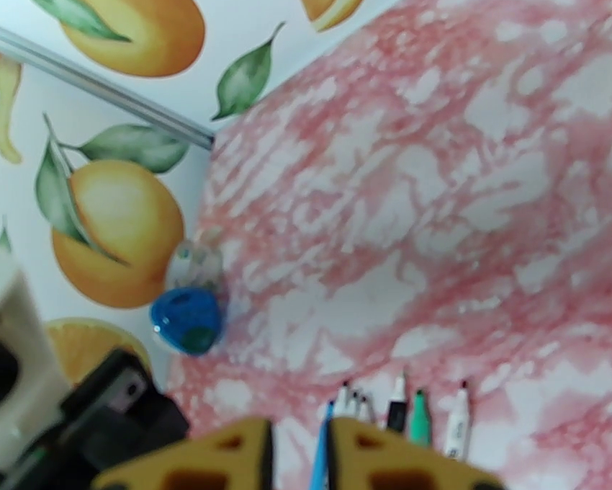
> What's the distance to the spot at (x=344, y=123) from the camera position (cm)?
57.9 centimetres
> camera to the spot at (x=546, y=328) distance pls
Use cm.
30.2 centimetres
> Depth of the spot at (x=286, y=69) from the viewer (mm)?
765 millimetres
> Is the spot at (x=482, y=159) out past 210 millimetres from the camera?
yes
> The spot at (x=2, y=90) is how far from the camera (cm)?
71.0 centimetres
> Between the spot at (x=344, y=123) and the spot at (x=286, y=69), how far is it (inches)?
9.8 inches
